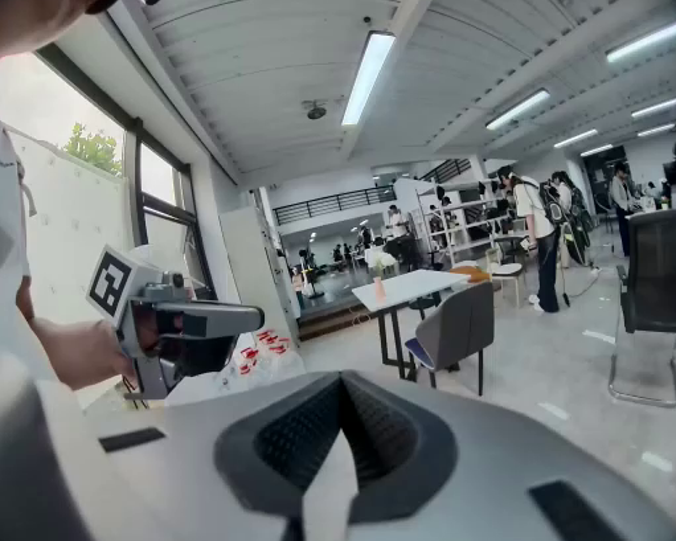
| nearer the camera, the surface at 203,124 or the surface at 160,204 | surface at 160,204 |
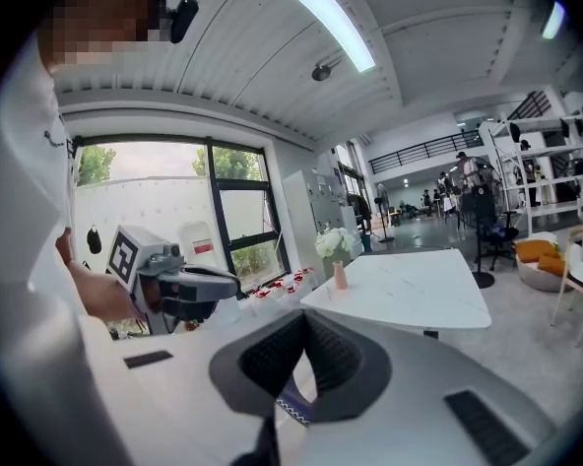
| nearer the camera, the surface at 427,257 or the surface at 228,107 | surface at 427,257 |
